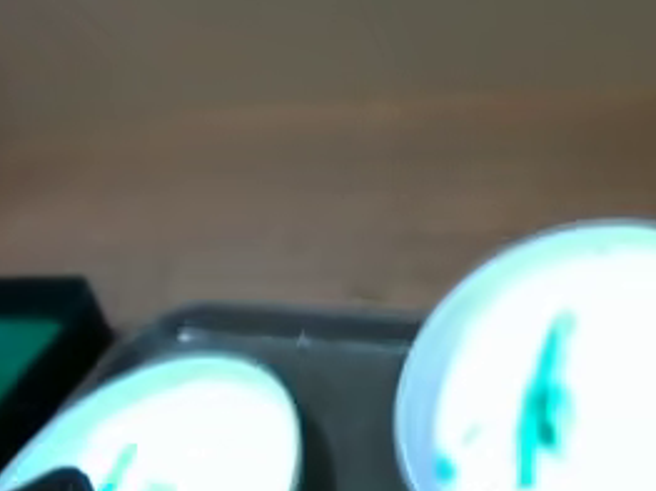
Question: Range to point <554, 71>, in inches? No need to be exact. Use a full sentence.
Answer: The camera sees point <554, 71> at a depth of 24 inches.

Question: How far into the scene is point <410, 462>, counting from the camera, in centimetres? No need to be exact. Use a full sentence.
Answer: The z-distance from the camera to point <410, 462> is 37 centimetres.

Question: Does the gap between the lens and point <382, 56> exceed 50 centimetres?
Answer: yep

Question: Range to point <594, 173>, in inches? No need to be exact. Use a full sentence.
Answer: In camera coordinates, point <594, 173> has a depth of 21 inches.

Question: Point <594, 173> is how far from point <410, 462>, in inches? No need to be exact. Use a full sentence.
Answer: The vector from point <410, 462> to point <594, 173> has a length of 10 inches.

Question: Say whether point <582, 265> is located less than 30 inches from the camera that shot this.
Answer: yep

